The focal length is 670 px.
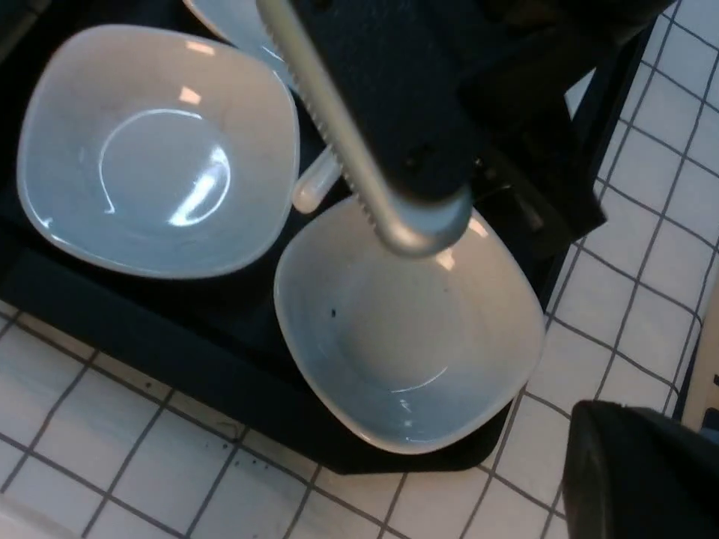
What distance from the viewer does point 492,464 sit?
347mm

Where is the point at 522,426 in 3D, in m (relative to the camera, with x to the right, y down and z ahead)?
(0.086, 0.083, 0.356)

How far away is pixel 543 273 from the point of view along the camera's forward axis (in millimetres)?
380

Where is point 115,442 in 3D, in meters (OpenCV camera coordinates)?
(-0.111, 0.079, 0.311)

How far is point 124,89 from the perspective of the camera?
34.4 centimetres

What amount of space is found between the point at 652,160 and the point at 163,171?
29.6 centimetres

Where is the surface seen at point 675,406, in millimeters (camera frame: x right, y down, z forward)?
(181, 79, 385)

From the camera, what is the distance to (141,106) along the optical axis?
0.350m

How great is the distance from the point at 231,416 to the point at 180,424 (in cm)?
3.3

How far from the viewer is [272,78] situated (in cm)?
34.6

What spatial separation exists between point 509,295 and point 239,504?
170mm

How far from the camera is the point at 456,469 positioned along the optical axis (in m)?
0.333

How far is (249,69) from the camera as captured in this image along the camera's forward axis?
0.348m

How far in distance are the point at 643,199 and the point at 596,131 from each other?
0.168 ft

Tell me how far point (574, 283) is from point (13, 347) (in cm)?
29.5

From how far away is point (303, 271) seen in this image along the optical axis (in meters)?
0.330

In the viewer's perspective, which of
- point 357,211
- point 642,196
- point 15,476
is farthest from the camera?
point 642,196

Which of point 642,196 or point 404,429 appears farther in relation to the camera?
point 642,196

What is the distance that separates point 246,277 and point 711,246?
0.939 ft

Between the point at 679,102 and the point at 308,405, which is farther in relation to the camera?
the point at 679,102

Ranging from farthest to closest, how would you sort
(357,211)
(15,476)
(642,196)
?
1. (642,196)
2. (357,211)
3. (15,476)

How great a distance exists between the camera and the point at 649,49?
0.449 meters
